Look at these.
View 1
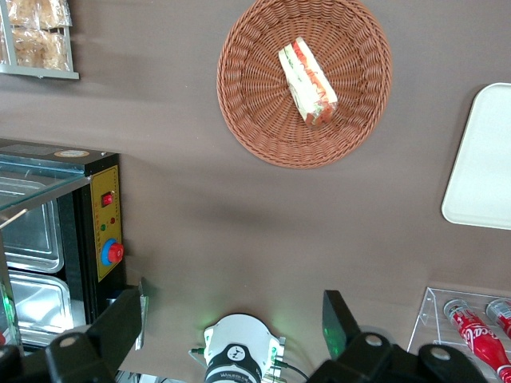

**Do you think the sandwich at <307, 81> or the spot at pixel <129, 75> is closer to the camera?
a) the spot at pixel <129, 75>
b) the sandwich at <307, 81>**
b

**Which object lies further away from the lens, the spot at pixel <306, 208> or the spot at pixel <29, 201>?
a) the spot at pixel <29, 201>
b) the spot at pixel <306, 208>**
b

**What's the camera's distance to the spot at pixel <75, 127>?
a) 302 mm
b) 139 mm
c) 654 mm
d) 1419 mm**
c

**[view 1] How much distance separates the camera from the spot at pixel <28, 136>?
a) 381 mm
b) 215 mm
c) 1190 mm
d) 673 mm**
d

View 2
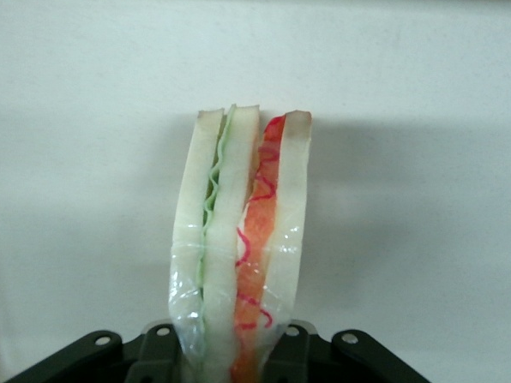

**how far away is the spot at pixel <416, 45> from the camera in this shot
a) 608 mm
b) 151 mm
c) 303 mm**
b

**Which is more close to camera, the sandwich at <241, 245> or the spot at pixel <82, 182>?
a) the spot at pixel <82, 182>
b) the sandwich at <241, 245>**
b

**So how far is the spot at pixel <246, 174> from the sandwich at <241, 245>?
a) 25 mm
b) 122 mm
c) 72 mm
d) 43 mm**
a

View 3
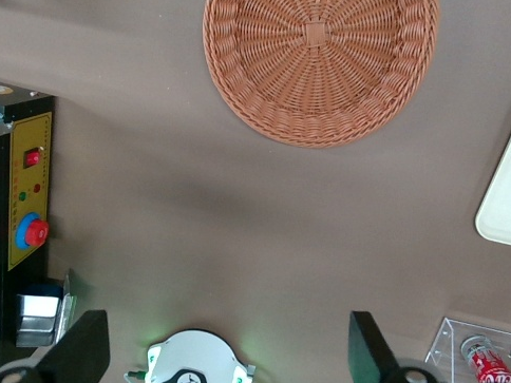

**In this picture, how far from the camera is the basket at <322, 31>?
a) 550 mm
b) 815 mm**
a

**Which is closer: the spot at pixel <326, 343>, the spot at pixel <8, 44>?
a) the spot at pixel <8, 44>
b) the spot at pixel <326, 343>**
a

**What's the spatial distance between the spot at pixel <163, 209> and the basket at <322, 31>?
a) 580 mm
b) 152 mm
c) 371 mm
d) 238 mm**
c

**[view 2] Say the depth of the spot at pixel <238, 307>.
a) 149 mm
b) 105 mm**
b

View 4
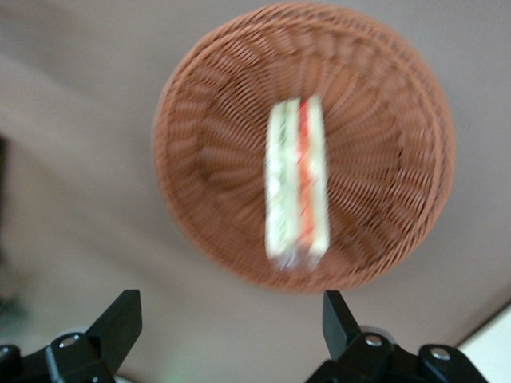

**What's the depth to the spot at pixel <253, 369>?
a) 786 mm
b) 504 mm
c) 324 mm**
b

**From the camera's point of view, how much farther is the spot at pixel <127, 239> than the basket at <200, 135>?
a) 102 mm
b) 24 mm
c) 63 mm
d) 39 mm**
a

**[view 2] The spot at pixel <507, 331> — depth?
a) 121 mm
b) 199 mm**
b

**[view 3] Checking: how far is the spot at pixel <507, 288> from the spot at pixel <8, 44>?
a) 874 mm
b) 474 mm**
a

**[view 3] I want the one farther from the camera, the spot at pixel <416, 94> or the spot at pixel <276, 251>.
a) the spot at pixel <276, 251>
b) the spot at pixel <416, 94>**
a

